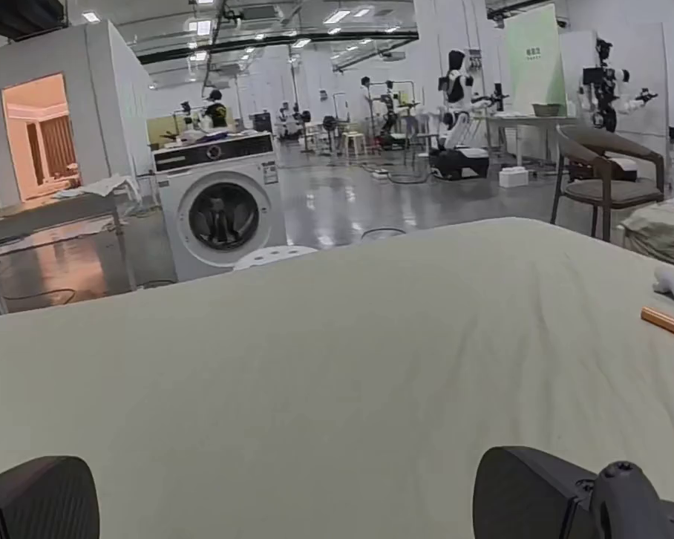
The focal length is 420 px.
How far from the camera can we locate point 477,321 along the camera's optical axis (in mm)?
612

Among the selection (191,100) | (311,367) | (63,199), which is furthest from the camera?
(191,100)

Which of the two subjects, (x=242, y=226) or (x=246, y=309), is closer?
(x=246, y=309)

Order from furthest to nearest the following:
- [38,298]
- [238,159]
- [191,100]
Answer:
[191,100] > [38,298] > [238,159]

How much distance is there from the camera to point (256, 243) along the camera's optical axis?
6.958 ft

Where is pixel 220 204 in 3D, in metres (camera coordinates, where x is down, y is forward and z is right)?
(-0.332, 2.075, -0.589)

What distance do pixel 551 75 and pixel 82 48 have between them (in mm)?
6804

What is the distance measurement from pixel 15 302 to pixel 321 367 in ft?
9.951

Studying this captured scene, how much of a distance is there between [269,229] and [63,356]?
5.061 ft

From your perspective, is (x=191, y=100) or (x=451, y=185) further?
(x=191, y=100)

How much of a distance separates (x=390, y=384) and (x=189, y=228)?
170.0 cm

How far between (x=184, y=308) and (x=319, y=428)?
1.439ft

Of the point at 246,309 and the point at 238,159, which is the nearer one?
the point at 246,309

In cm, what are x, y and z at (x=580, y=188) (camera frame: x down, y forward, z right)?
(-42.8, 205.9, 134.0)

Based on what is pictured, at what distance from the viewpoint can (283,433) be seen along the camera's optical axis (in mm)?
430

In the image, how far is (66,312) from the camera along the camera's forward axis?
794 millimetres

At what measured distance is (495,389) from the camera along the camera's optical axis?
1.513 feet

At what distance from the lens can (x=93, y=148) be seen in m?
5.761

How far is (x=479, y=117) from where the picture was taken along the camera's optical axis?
191.46 inches

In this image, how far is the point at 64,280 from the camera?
291.7 cm

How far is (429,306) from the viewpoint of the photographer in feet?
2.223

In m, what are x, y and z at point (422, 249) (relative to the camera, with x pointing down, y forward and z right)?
(-0.046, 0.950, 0.196)

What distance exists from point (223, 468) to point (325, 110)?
8022mm
